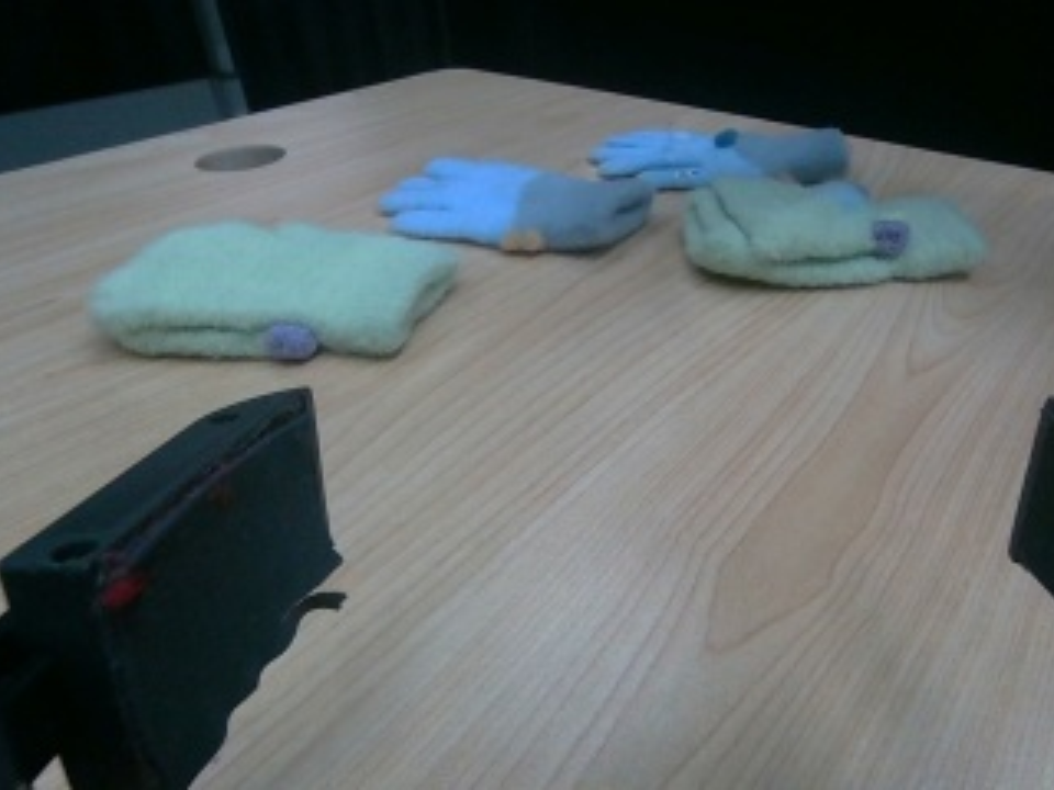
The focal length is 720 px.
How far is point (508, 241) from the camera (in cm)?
30.3
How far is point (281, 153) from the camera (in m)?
0.426
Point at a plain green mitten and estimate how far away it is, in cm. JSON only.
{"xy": [235, 288], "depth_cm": 24.3}
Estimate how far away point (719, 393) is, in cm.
22.4
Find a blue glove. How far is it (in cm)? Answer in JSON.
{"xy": [508, 205], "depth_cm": 32.2}
